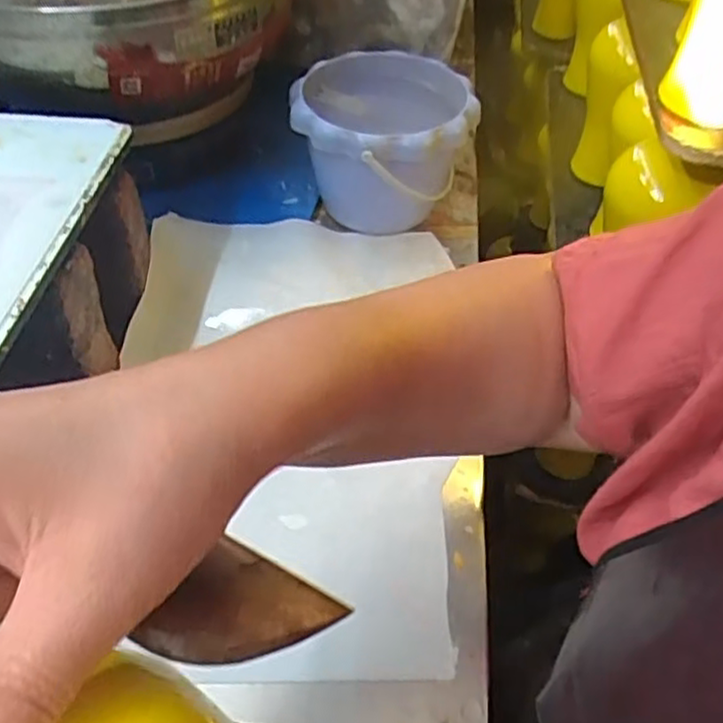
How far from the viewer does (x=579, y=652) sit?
284 mm

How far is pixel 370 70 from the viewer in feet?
2.153

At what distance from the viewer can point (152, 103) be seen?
566 millimetres

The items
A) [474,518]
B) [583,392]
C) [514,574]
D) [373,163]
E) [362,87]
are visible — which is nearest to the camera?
[583,392]

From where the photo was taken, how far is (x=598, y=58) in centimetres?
76.3

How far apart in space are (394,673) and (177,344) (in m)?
0.351

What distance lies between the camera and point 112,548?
6.51 inches

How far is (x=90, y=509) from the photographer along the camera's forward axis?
0.166 m

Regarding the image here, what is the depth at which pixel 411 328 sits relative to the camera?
0.266 meters

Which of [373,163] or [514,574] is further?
[514,574]

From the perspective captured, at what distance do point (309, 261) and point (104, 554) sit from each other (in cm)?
48.4

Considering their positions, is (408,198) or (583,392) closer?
(583,392)

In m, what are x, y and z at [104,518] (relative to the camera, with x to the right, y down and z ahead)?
(-0.061, 0.037, 0.166)

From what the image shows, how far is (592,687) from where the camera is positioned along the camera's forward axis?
0.884 ft

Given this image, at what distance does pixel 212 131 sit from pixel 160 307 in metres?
0.180

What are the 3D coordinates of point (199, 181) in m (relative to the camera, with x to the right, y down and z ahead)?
(-0.155, -0.172, 0.679)

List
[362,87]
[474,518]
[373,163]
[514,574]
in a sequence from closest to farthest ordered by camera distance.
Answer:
[474,518] → [373,163] → [362,87] → [514,574]

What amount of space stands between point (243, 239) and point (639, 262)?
41.9 cm

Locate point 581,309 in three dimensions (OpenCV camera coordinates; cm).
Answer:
(9.4, -2.2, 30.4)

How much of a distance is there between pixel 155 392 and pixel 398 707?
0.906ft

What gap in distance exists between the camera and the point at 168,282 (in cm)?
60.4

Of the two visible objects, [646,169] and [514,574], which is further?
[514,574]

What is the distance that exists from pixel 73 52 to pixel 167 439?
44.1 cm
